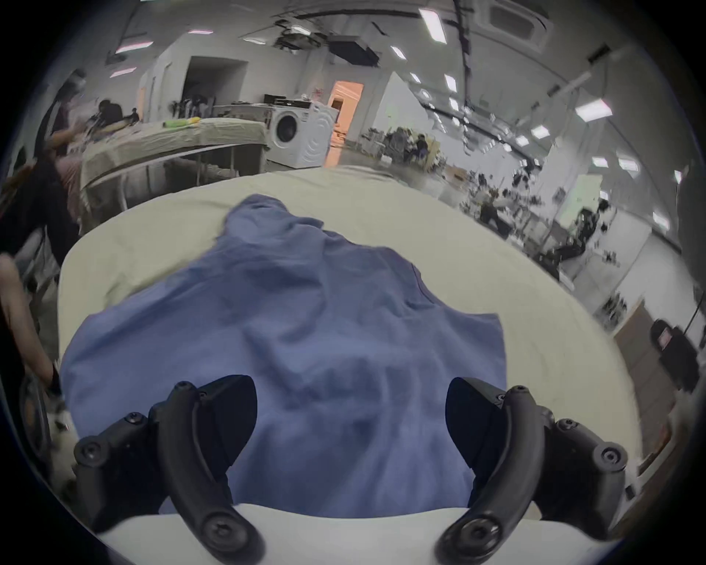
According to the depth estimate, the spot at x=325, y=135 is 221.3 cm from the camera.
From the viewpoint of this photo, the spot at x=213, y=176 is 135.3 cm away.
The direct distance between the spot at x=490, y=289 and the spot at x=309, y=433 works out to 39.0 cm.
